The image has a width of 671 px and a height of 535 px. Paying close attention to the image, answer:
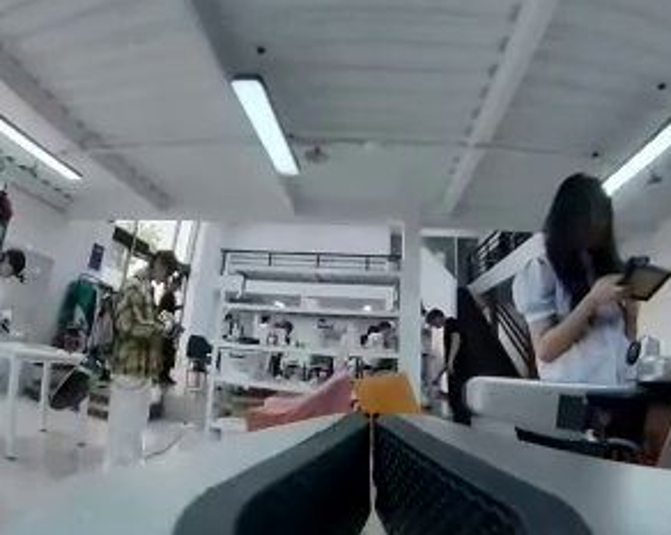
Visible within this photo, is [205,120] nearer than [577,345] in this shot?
No

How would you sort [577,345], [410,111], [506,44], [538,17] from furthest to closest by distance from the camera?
[410,111] → [506,44] → [538,17] → [577,345]

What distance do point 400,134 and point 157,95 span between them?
215.2cm

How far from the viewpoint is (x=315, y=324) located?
383.2 centimetres

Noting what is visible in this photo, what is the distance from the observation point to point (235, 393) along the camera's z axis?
3826 mm

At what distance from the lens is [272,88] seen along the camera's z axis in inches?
97.97

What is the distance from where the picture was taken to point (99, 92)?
2.538 m

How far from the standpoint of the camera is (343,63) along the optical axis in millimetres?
2201

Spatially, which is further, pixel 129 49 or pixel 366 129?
pixel 366 129

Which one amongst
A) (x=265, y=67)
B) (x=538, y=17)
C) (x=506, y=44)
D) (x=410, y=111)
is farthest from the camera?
(x=410, y=111)

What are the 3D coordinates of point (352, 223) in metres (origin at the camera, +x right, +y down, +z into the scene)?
(0.214, -0.552, 4.349)

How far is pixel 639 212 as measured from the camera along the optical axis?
3.727 m

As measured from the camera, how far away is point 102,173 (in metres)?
3.842

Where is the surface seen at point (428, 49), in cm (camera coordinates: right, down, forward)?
(60.0, -144.8, 199.7)

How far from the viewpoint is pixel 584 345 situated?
0.877m

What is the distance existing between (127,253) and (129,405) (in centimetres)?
426.6

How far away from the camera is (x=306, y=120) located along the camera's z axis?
2.864m

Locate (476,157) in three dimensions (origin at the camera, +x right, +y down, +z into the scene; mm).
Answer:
(1255, -984, 2849)

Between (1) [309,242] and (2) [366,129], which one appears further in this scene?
(1) [309,242]

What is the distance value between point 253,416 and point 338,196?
9.363ft

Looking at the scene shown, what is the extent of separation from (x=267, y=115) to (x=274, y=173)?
1.296m

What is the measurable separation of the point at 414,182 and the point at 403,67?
67.51 inches

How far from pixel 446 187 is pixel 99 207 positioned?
4769 millimetres
